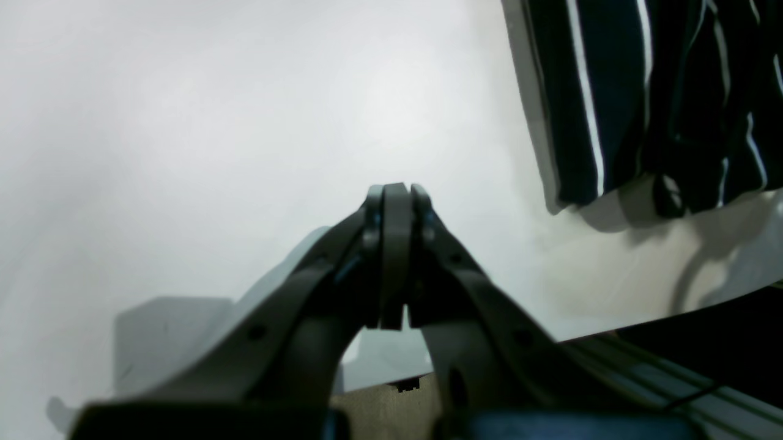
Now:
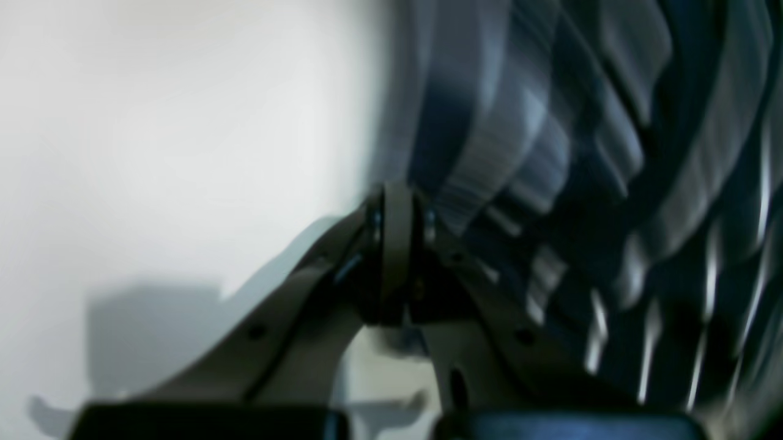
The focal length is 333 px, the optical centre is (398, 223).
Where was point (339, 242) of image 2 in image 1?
on the gripper
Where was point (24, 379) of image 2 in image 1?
[102, 54]
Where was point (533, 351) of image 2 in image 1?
on the gripper
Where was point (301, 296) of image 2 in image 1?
on the gripper
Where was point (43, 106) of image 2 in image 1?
out of view
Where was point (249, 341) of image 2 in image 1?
on the gripper
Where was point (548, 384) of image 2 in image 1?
on the gripper
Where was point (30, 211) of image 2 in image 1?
out of view
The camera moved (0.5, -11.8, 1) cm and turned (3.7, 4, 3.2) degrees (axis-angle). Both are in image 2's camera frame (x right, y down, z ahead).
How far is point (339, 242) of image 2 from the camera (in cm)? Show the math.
In image 1: it moves with the camera, so can't triangulate
Depth ≈ 9.2 cm
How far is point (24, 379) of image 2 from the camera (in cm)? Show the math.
In image 1: (102, 54)
Lens distortion: too large to triangulate
Depth ≈ 12.7 cm
